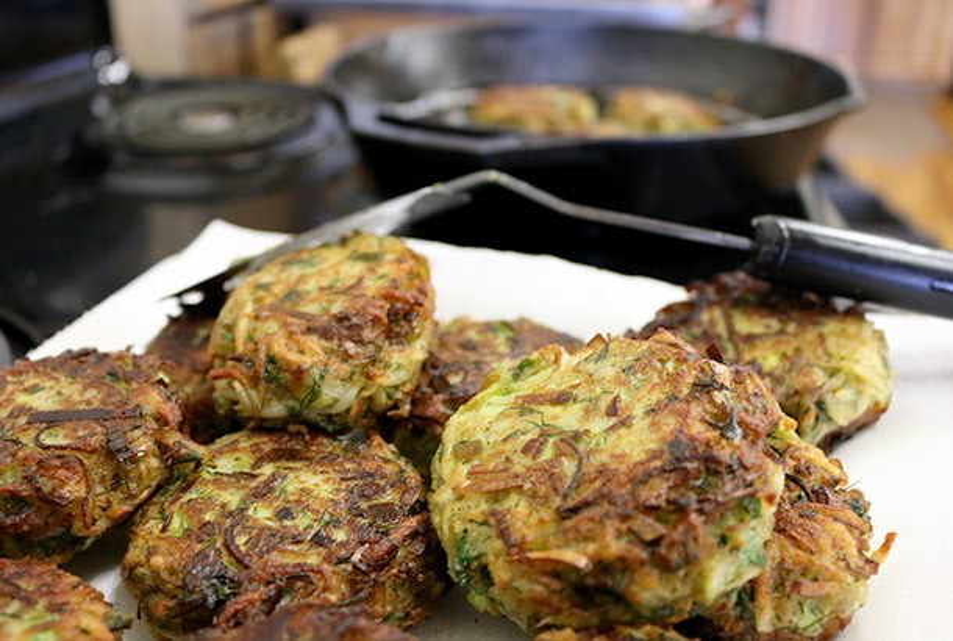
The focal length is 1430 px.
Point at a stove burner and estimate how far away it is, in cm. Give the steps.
Pixel: (221, 139)
Edges: (105, 146), (349, 136)
Size in pixels = √((349 − 105)² + (146 − 136)²) = 244 px
Actual size ≈ 15.9 cm
Depth = focal length × actual size ÷ size in pixels = 1430 × 15.9 ÷ 244 = 93.2 cm
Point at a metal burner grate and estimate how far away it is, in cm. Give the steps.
Pixel: (208, 119)
Edges: (103, 128), (311, 111)
Size in pixels = √((311 − 103)² + (128 − 111)²) = 209 px
Actual size ≈ 14.1 cm
Depth = focal length × actual size ÷ size in pixels = 1430 × 14.1 ÷ 209 = 96.5 cm
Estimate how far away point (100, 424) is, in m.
0.510
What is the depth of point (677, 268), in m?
0.737
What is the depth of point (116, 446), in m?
0.503
